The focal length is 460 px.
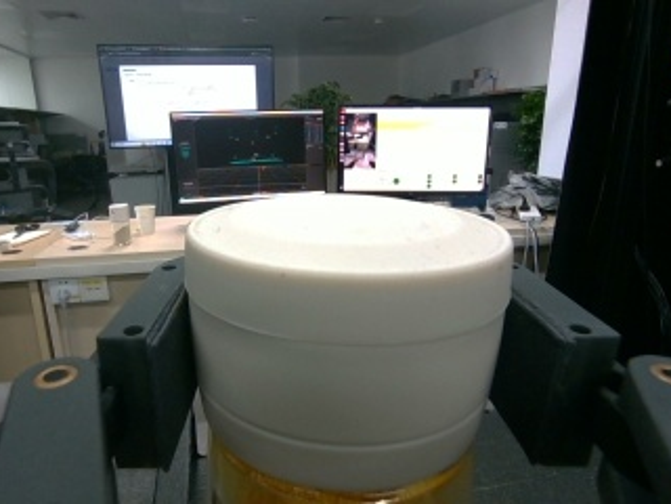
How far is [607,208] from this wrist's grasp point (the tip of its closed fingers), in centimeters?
118.0

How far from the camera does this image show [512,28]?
3.824m

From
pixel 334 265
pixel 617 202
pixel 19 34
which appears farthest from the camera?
pixel 19 34

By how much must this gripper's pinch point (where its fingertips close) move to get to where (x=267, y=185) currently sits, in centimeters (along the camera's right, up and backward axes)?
(-26.5, 26.2, -163.0)

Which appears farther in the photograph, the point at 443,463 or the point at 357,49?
the point at 357,49

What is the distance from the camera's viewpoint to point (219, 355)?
7.1cm

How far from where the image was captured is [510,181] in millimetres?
1794

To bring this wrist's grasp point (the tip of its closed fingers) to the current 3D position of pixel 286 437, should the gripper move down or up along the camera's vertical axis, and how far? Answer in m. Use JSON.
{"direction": "down", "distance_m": 0.020}

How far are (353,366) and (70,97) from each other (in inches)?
216.87

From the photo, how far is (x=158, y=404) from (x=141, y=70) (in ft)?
12.759

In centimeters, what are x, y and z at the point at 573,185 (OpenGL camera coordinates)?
(56.7, 15.8, -113.5)

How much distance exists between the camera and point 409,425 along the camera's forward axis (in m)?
0.068

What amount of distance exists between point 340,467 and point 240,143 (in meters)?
1.768

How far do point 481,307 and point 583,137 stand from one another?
118.0cm

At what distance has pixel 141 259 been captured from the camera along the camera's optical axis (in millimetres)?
1331

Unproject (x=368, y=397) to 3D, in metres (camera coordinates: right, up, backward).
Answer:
(0.004, -0.021, -0.065)

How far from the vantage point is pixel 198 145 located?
1.768 m

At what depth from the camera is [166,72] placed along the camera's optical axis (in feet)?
11.141

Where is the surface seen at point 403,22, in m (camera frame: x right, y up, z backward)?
(0.597, 2.036, -4.087)

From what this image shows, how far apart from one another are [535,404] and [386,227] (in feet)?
0.128

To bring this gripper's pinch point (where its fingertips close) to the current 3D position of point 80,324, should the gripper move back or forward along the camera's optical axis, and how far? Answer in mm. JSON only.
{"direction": "forward", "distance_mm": 1256}

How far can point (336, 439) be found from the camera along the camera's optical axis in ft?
0.218

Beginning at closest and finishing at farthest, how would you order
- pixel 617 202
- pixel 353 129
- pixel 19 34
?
pixel 617 202
pixel 353 129
pixel 19 34

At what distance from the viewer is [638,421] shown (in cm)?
6.4

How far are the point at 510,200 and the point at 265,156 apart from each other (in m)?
0.938

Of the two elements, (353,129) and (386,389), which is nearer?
(386,389)

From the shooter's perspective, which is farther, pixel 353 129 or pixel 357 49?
pixel 357 49
